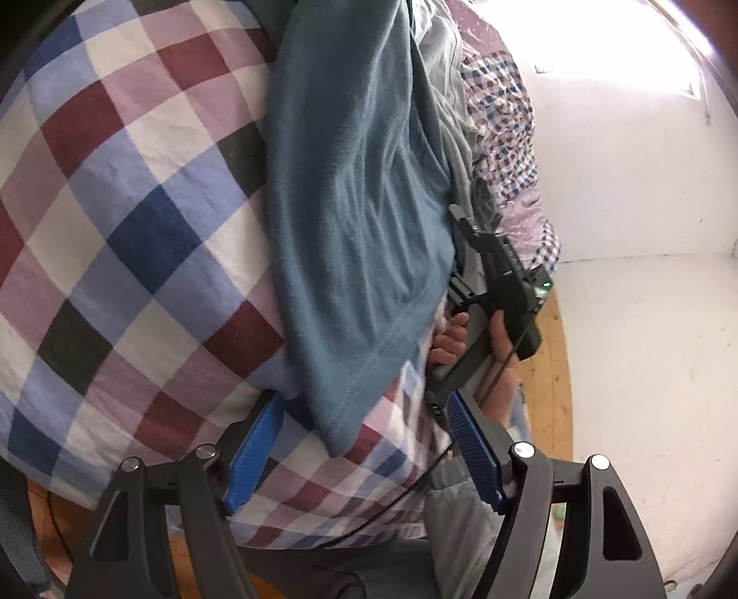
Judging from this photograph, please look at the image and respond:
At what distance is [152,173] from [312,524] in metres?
0.229

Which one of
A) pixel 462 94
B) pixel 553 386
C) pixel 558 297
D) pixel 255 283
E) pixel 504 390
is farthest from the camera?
pixel 558 297

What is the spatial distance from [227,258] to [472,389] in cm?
24.7

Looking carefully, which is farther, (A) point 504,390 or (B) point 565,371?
(B) point 565,371

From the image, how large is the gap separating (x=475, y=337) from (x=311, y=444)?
0.664 feet

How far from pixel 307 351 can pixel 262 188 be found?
75 mm

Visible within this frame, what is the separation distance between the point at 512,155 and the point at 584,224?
870mm

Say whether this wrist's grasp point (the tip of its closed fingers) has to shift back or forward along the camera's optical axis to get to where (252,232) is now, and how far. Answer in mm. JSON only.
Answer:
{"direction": "back", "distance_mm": 26}

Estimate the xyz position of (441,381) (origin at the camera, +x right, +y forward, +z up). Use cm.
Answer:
(7.3, 25.6, -5.8)

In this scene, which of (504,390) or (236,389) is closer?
(236,389)

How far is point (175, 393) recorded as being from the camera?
0.094 meters

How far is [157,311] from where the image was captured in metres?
0.082

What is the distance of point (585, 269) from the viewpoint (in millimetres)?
1363

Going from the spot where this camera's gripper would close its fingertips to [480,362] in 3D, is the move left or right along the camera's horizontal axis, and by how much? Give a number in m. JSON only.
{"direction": "right", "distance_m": 0.120}

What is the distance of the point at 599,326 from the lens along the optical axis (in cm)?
112.7

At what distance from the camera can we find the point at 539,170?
3.597 feet

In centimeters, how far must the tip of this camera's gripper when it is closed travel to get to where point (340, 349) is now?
2.9

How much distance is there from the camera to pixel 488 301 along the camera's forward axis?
0.289 metres

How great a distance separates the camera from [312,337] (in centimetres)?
13.0

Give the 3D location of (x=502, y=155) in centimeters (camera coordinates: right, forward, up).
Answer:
(46.9, 76.0, 55.6)

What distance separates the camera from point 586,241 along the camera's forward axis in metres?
1.290

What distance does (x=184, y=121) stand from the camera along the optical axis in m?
0.069

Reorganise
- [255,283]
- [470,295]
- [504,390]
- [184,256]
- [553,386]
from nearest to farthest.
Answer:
1. [184,256]
2. [255,283]
3. [504,390]
4. [470,295]
5. [553,386]

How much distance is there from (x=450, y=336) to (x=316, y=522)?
214mm

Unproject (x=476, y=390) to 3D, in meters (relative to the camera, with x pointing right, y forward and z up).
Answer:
(0.114, 0.263, -0.071)

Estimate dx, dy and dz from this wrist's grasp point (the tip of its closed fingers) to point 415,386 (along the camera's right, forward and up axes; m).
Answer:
(0.046, 0.114, -0.025)

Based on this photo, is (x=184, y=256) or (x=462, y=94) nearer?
(x=184, y=256)
